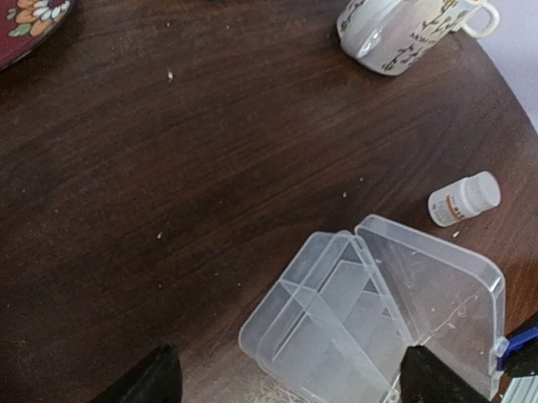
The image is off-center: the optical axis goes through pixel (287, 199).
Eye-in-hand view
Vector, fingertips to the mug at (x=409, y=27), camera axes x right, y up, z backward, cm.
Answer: (9.8, 19.5, -13.5)
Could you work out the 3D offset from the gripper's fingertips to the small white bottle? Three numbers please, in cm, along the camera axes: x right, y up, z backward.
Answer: (13.9, 5.3, -13.5)
